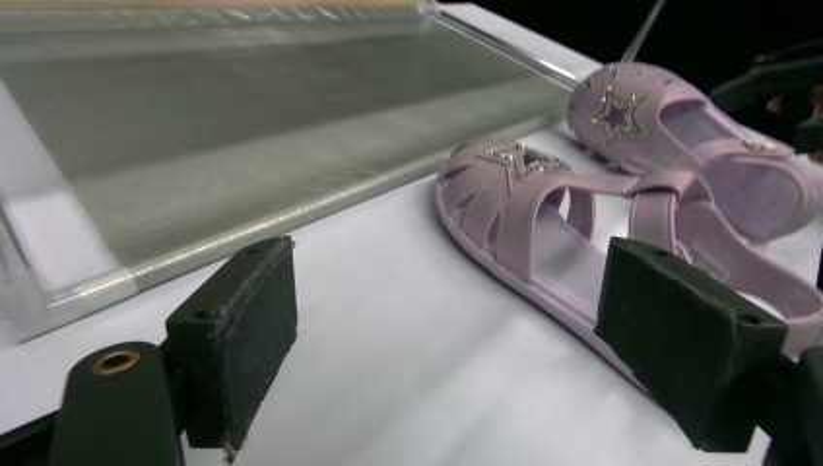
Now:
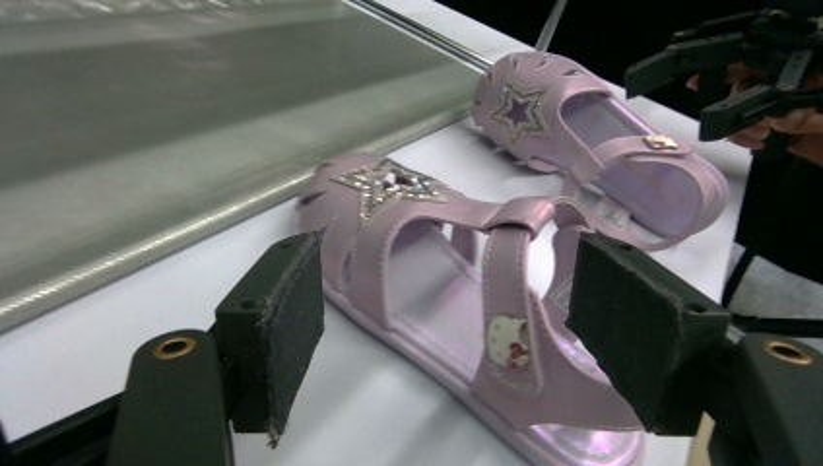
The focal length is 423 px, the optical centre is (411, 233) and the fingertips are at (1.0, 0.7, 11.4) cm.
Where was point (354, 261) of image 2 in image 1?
[502, 221]
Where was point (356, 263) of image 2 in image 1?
[503, 223]
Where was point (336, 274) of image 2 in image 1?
[482, 234]
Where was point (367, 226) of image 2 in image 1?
[516, 192]
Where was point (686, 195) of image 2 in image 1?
[779, 197]
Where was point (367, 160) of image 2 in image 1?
[502, 143]
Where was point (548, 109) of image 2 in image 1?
[647, 114]
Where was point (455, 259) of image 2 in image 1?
[572, 234]
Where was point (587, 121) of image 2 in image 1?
[680, 127]
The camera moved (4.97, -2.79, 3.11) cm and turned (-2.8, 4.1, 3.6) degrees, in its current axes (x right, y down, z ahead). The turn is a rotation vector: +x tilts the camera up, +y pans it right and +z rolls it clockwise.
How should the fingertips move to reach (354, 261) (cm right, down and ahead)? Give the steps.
Same point in image 1: (502, 221)
Lens distortion: small
Without the rotation = (502, 221) rotated by (2.8, -4.1, -3.6) degrees = (469, 196)
Parallax in x = 469 - 354 = 115 px
Pixels from centre = 469 - 411 = 58 px
Depth = (focal length · move right - pixels from centre · move ahead) / parallax = (423 · 4.97 - 58 · 3.11) / 115 = (2102.31 - 180.38) / 115 = 1921.93 / 115 = 16.7 cm
Right of the camera = (x - centre x) · depth / focal length = (354 - 411) · 16.7 / 423 = -2.3 cm
Down from the camera = (y - centre y) · depth / focal length = (261 - 233) · 16.7 / 423 = 1.1 cm
Offset = (right, down, depth) - fingertips = (-2.3, 1.1, 16.7) - (1.0, 0.7, 11.4) = (-3.3, 0.4, 5.3) cm
If I closed now, would that point be between the fingertips? no
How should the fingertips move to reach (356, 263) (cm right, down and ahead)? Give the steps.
Same point in image 1: (503, 223)
Lens distortion: small
Without the rotation = (503, 223) rotated by (2.8, -4.1, -3.6) degrees = (471, 198)
Parallax in x = 471 - 356 = 115 px
Pixels from centre = 471 - 411 = 60 px
Depth = (focal length · move right - pixels from centre · move ahead) / parallax = (423 · 4.97 - 60 · 3.11) / 115 = (2102.31 - 186.6) / 115 = 1915.71 / 115 = 16.7 cm
Right of the camera = (x - centre x) · depth / focal length = (356 - 411) · 16.7 / 423 = -2.2 cm
Down from the camera = (y - centre y) · depth / focal length = (263 - 233) · 16.7 / 423 = 1.2 cm
Offset = (right, down, depth) - fingertips = (-2.2, 1.2, 16.7) - (1.0, 0.7, 11.4) = (-3.2, 0.5, 5.3) cm
If I closed now, would that point be between the fingertips? no
